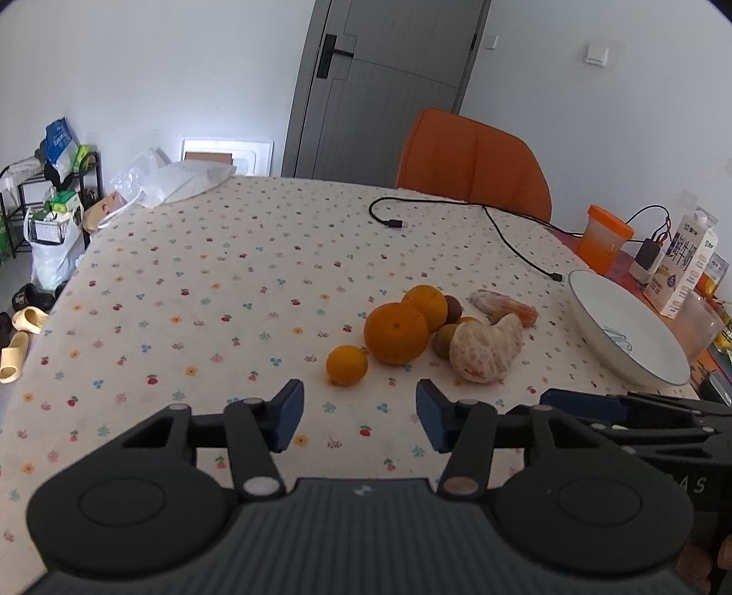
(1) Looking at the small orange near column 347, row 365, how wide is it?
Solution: 0.026 metres
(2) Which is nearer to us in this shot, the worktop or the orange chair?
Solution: The worktop
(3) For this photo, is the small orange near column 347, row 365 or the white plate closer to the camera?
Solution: The small orange
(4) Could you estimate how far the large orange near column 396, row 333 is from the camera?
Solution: 0.216 metres
